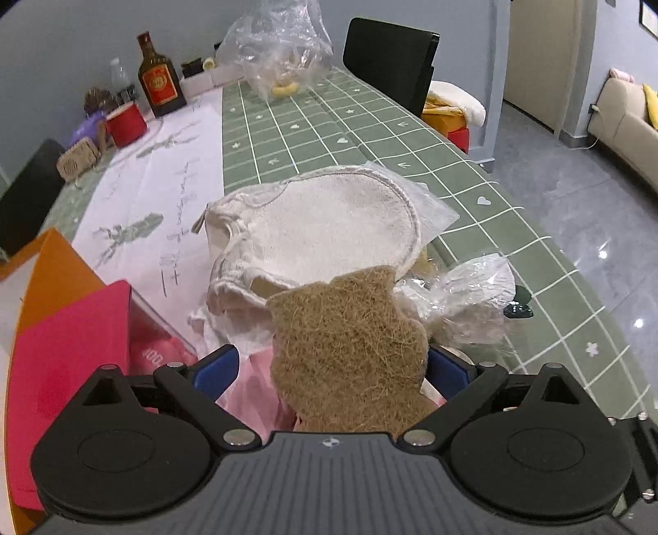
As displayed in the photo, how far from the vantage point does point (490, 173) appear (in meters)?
1.431

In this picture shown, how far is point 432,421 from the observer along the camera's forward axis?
65 millimetres

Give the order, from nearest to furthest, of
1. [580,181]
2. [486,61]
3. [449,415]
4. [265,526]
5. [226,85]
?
1. [265,526]
2. [449,415]
3. [226,85]
4. [486,61]
5. [580,181]

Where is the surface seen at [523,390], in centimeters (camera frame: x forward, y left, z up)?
(8.1, -6.3, -3.8)

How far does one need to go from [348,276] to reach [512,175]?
1700mm

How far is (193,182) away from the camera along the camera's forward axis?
39.5cm

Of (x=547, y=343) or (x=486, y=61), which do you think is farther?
(x=486, y=61)

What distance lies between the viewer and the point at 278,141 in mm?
426

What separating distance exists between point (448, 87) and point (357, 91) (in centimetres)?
50.2

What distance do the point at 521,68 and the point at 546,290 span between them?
8.273 feet

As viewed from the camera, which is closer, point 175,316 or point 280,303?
point 280,303

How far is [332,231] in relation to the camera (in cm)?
21.5

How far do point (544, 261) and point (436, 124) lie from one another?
2.256ft

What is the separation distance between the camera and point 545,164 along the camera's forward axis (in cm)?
146.0

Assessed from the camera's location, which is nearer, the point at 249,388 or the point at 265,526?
the point at 265,526

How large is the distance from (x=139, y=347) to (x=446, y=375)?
0.150 m

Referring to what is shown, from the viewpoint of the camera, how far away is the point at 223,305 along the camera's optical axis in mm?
186

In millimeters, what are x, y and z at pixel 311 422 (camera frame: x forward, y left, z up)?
(125, 8, -65)

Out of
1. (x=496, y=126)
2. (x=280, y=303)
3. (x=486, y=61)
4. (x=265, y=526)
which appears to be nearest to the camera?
(x=265, y=526)

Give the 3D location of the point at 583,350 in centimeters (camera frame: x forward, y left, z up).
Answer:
(18.1, -20.6, -6.2)

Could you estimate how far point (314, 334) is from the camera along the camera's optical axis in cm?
13.4

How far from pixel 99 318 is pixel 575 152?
97.86 inches

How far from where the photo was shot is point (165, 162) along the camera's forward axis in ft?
1.502
